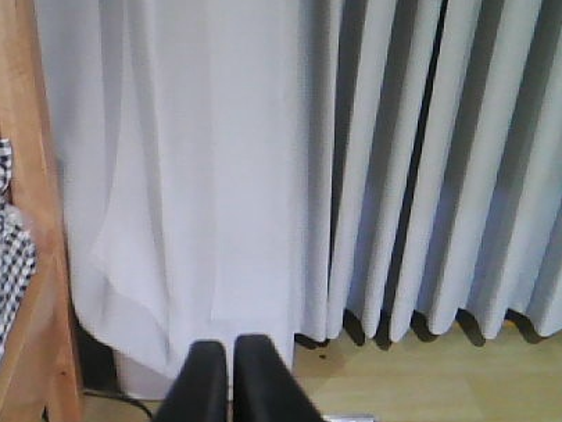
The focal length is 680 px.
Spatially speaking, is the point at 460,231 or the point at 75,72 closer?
the point at 75,72

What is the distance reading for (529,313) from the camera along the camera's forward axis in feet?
5.297

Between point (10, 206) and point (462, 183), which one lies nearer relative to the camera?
point (10, 206)

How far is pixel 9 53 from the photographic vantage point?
94.6 centimetres

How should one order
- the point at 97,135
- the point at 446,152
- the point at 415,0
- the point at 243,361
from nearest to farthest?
the point at 243,361 → the point at 97,135 → the point at 415,0 → the point at 446,152

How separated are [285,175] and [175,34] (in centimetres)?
30.1

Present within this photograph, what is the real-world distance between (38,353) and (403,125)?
0.748 m

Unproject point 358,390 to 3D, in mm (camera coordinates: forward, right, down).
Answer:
(1450, 161, 374)

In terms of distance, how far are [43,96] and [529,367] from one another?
1.158m

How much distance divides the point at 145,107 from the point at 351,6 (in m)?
0.402

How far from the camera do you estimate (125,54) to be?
1079mm

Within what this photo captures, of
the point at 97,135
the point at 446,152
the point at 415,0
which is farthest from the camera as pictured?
the point at 446,152

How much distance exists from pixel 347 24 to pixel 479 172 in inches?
15.72

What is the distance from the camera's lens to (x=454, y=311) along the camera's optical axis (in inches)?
61.01

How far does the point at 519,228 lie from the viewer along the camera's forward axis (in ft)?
4.697

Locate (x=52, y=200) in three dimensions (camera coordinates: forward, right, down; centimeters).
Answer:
(107.1, -36.3, -1.6)

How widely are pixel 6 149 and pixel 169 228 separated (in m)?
0.289

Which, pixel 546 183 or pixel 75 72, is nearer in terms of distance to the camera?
pixel 75 72

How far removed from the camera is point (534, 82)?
4.351ft

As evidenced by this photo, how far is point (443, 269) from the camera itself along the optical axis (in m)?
1.481

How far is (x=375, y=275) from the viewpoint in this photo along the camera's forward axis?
1.459 m

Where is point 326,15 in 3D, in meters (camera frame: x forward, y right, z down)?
(1.165, 0.076, -0.326)

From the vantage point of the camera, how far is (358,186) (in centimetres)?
134.0
